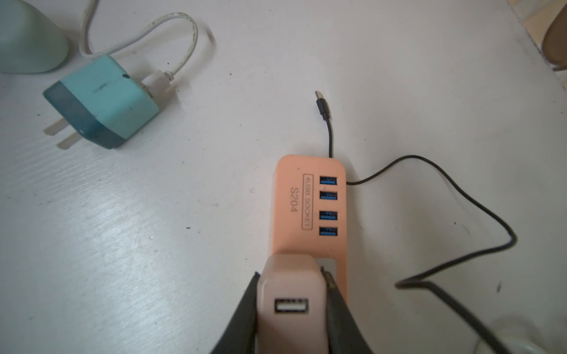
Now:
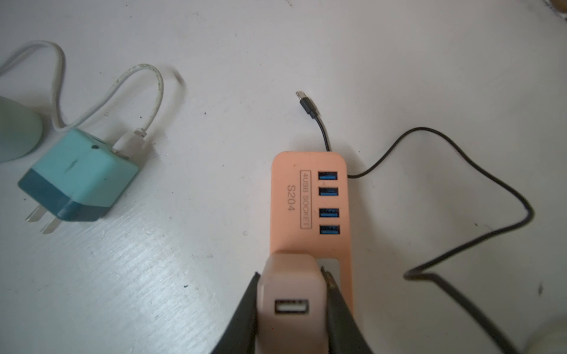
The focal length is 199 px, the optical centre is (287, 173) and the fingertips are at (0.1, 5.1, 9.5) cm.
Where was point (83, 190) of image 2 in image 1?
[108, 113]
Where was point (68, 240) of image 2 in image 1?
[78, 163]
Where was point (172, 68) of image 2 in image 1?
[206, 26]
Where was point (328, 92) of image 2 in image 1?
[339, 103]
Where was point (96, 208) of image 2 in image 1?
[115, 135]
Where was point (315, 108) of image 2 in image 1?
[328, 111]
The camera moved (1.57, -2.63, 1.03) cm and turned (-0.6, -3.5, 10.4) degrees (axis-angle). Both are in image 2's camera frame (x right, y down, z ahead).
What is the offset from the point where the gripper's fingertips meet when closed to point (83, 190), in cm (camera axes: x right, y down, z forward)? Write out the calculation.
Match in image 1: (108, 113)
Lens distortion: small, but non-square pixels can throw off triangulation
Depth ≈ 12.3 cm
Right of the camera = (x − centre x) × depth / focal length = (83 − 287) × 12.3 / 199 = -12.6 cm
Down from the camera = (y − centre y) × depth / focal length = (190 − 173) × 12.3 / 199 = 1.1 cm
Offset = (right, down, depth) − fingertips = (-12.6, 1.1, 12.3) − (0.1, 5.1, 9.5) = (-12.7, -4.0, 2.8) cm
Would the fingertips close on that exact spot? no
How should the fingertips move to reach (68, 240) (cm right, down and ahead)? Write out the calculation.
Match in image 1: (78, 163)
Lens distortion: small, but non-square pixels can throw off triangulation
Depth ≈ 14.0 cm
Right of the camera ≈ -15.5 cm
Down from the camera ≈ 4.4 cm
Offset = (right, down, depth) − fingertips = (-15.5, 4.4, 14.0) − (0.1, 5.1, 9.5) = (-15.6, -0.7, 4.5) cm
Would the fingertips close on that exact spot? no
